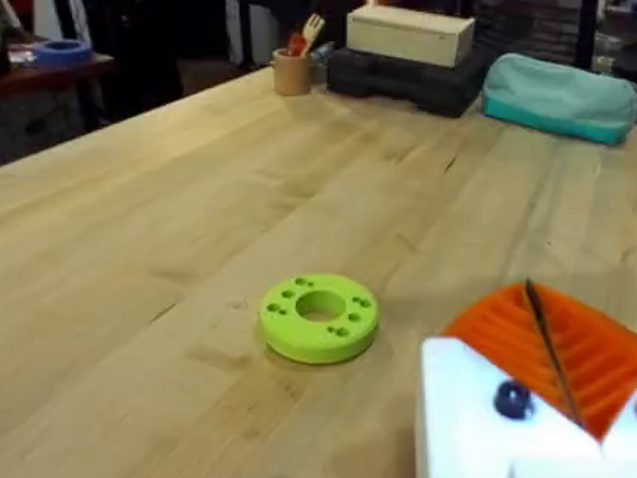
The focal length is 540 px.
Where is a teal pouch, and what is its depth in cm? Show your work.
Pixel: (564, 96)
Opposite edges: (554, 132), (569, 66)
Size in the image = sqrt((569 - 554)^2 + (132 - 66)^2) = 68 px
Physical size ≈ 11.6 cm
Distance from the camera = focal length * physical size / size in the image = 540 * 11.6 / 68 = 92.1 cm
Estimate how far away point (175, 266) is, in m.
0.510
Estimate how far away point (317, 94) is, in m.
0.949
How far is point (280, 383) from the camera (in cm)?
40.5
